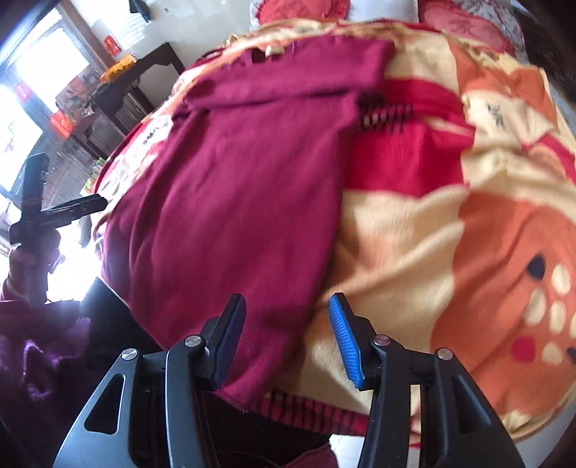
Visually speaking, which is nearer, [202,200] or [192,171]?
[202,200]

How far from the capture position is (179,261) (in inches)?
7.85

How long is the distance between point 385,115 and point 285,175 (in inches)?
4.96

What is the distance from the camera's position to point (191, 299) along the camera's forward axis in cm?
18.2

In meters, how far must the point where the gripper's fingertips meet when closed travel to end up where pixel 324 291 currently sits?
0.026

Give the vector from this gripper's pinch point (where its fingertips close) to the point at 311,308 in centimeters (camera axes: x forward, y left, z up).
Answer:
(0.7, -1.3, -0.6)

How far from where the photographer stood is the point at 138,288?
204 millimetres

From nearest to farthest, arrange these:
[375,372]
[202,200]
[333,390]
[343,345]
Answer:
1. [375,372]
2. [343,345]
3. [333,390]
4. [202,200]

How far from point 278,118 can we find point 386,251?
202 millimetres

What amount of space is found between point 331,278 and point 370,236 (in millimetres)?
39

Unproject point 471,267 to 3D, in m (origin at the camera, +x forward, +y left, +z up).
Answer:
(0.117, -0.129, -0.018)

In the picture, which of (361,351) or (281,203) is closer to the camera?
(361,351)

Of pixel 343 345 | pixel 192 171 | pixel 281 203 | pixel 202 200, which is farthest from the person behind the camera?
pixel 192 171

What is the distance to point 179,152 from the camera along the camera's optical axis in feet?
0.893

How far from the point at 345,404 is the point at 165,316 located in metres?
0.179

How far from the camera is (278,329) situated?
0.446 feet

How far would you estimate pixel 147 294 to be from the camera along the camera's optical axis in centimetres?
20.2

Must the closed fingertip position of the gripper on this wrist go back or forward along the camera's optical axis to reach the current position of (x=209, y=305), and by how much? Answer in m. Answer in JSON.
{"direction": "forward", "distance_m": 0.045}

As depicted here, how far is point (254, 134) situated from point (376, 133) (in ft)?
0.459

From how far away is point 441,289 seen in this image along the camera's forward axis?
0.385 feet

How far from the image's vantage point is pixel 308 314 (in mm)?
136

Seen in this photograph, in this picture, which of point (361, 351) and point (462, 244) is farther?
point (462, 244)

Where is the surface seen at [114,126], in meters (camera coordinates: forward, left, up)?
(0.995, 1.180, 0.779)

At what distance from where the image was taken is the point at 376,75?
7.84 inches

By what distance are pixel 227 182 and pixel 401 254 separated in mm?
176

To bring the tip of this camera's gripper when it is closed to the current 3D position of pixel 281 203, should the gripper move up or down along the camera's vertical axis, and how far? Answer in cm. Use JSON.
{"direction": "up", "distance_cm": 6.8}

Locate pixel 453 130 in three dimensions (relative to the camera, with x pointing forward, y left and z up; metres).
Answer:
(0.163, -0.173, 0.117)
